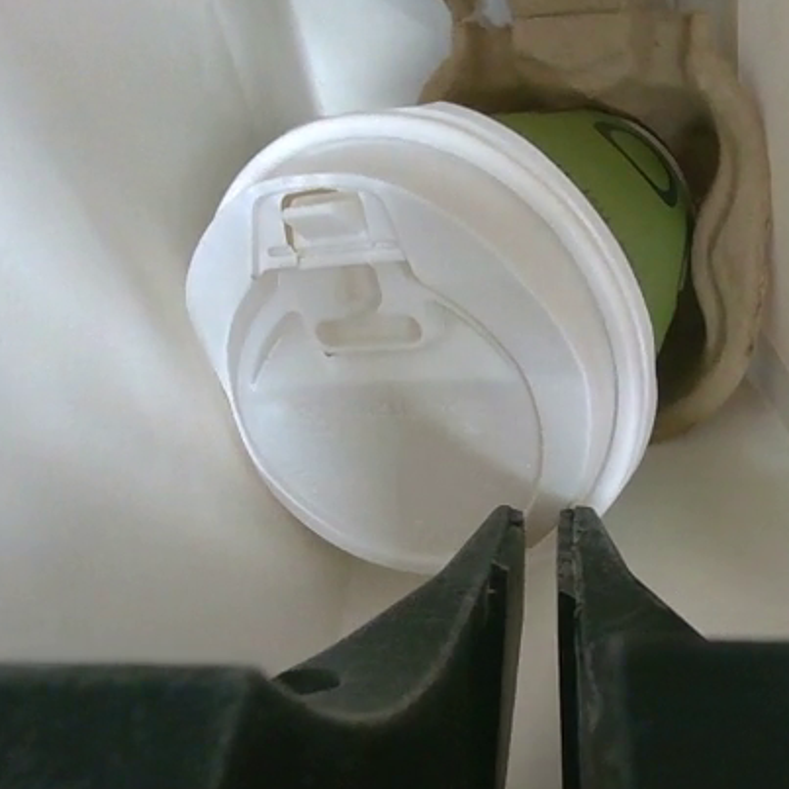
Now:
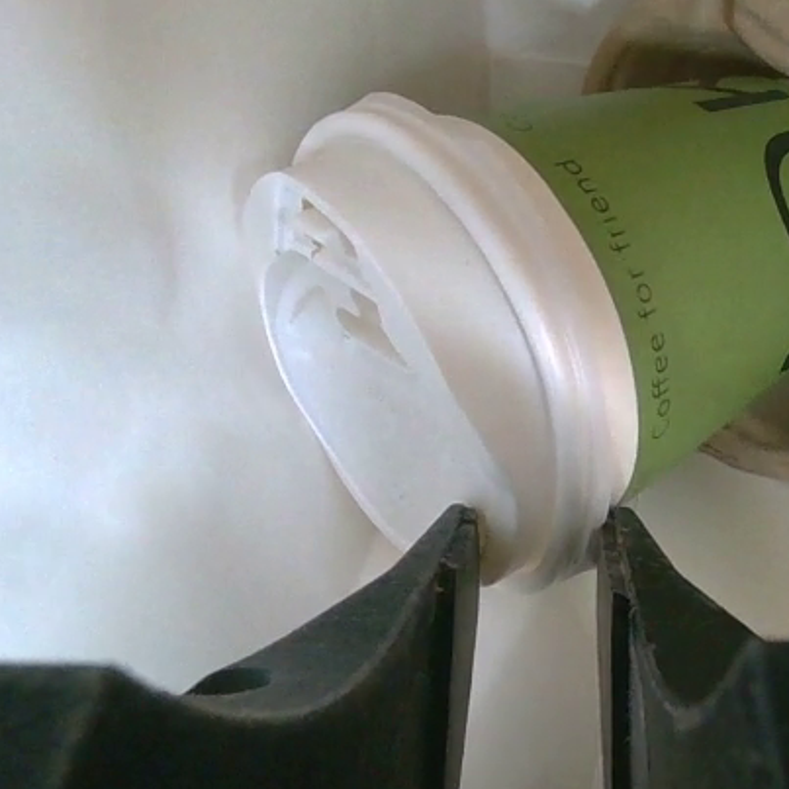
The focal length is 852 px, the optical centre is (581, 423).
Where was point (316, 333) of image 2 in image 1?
moved
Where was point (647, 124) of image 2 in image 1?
out of view
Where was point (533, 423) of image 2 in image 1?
moved
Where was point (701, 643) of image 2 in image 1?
on the gripper
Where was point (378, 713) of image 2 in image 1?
on the gripper
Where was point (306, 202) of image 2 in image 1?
moved
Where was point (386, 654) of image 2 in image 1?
on the gripper
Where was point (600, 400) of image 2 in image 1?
moved
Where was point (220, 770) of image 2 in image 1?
on the gripper
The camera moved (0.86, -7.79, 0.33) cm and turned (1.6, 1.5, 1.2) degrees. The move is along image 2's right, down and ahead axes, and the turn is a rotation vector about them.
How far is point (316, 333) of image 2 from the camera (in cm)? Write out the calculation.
In image 1: it moved, so can't triangulate
Estimated depth ≈ 17.4 cm
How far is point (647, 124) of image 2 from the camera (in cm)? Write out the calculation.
In image 1: out of view, so can't triangulate
Estimated depth ≈ 17.3 cm
